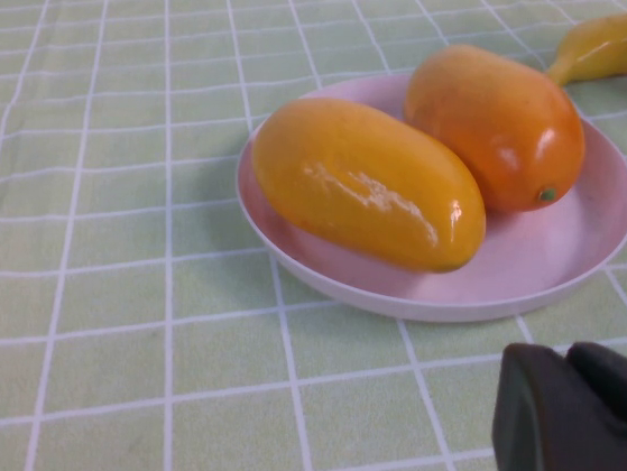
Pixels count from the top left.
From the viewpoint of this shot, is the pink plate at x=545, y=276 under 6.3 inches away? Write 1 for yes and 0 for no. 0
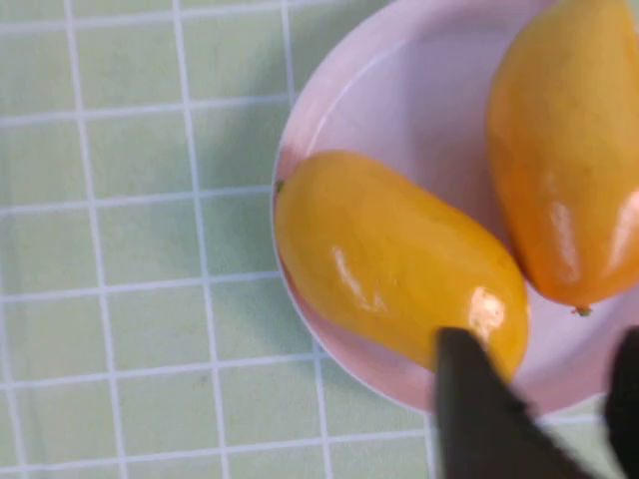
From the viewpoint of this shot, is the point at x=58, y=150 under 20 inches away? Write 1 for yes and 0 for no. 1
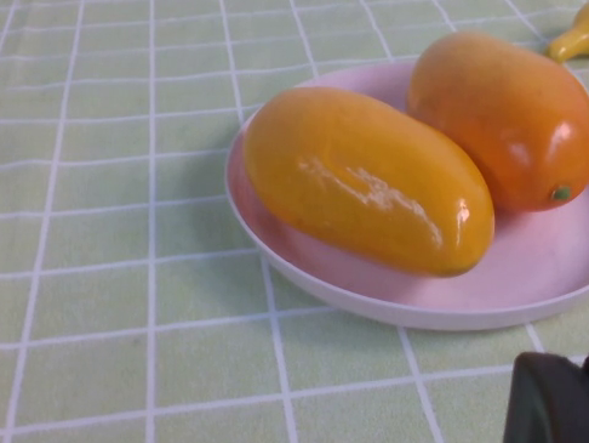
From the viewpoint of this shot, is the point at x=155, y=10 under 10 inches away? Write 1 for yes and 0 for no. 0
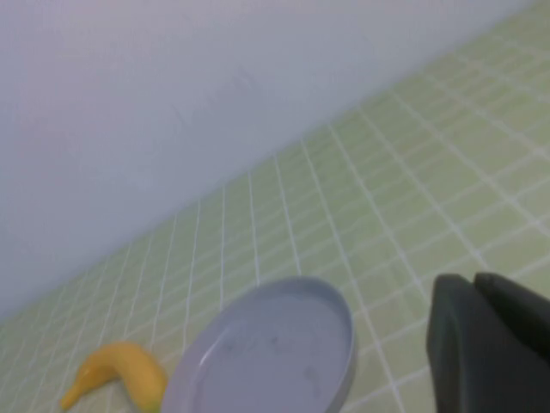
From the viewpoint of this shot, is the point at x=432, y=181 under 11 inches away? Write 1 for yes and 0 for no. 0
